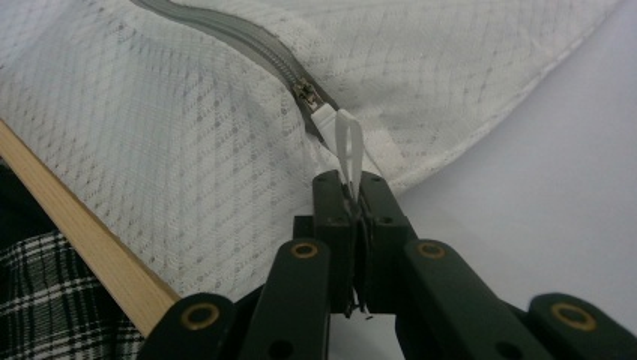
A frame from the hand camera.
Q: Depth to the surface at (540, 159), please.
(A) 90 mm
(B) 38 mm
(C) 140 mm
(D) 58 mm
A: C
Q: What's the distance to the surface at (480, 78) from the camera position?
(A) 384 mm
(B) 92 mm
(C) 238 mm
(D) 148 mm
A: D
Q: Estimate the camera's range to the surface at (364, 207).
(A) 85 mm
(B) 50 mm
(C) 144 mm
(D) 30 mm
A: A
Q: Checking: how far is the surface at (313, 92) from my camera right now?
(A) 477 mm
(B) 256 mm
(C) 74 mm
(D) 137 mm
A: D
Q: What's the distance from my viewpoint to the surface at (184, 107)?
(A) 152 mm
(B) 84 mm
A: A
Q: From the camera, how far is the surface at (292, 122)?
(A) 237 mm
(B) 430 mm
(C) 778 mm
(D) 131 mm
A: D
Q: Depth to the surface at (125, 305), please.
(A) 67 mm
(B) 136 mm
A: B
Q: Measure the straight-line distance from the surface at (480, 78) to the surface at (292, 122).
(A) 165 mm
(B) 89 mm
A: B
